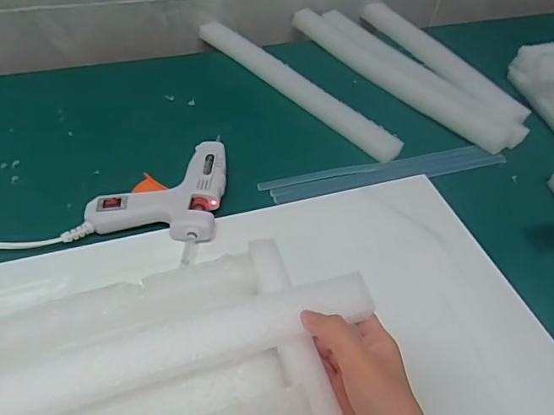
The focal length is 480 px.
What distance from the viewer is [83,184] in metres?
0.457

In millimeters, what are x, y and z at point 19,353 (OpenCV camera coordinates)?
(-151, 86, 283)

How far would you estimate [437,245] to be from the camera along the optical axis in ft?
1.415

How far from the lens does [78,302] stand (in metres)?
0.319

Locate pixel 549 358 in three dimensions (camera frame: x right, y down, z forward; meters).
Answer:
(0.210, 0.117, 0.372)

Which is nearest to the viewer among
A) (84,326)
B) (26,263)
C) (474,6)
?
(84,326)

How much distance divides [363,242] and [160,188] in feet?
0.619

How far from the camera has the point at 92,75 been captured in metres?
0.563

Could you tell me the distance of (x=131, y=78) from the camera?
0.566m

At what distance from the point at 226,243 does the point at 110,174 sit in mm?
143

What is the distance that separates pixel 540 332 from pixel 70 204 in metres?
0.415

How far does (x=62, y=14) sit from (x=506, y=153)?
1.799ft

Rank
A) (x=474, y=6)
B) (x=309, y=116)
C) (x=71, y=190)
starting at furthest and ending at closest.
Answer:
(x=474, y=6) → (x=309, y=116) → (x=71, y=190)

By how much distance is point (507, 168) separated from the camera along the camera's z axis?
533 millimetres

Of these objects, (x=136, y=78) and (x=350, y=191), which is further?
(x=136, y=78)

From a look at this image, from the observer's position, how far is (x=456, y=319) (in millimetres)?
387

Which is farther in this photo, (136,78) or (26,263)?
(136,78)

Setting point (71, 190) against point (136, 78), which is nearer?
point (71, 190)

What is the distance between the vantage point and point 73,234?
0.401 meters

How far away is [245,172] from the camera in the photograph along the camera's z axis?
0.488 m

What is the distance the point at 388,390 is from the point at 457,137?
36.7cm

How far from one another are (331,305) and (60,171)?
0.302 m

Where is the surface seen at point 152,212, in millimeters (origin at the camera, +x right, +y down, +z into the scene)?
(-107, 4, 415)
